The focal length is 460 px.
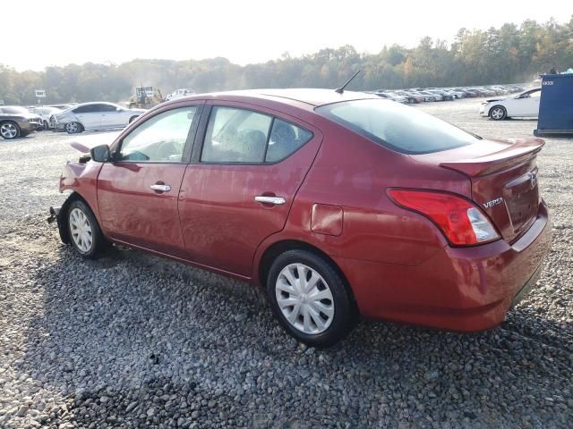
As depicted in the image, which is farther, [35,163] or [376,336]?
[35,163]

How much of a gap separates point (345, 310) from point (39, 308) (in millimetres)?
2552

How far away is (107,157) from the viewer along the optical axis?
4.18 meters

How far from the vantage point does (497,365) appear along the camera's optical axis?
2807mm

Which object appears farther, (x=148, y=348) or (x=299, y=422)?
(x=148, y=348)

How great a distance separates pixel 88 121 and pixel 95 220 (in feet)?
59.9

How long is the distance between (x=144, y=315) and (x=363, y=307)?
1.79 meters

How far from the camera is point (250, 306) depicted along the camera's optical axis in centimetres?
371

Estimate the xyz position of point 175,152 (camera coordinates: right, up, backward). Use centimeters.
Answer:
(-89, 50, -370)

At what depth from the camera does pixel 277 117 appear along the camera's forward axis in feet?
10.3

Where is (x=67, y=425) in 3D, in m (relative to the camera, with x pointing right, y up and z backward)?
(-1.17, -1.13, -2.48)

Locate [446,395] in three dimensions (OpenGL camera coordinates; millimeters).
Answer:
(888, -1007, -2582)

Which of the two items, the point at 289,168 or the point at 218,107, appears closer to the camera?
the point at 289,168

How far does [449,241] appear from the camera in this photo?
2.38m

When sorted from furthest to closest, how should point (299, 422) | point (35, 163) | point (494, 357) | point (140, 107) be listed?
point (140, 107) → point (35, 163) → point (494, 357) → point (299, 422)

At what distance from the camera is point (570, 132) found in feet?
43.6

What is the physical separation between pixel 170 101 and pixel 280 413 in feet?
8.61

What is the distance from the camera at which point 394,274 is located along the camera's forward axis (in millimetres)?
2557

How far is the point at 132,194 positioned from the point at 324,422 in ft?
8.15

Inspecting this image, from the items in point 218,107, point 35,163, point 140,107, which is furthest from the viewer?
point 140,107

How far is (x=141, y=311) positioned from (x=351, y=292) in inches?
70.8

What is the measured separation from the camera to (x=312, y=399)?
8.55ft

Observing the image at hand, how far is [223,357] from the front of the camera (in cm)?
304
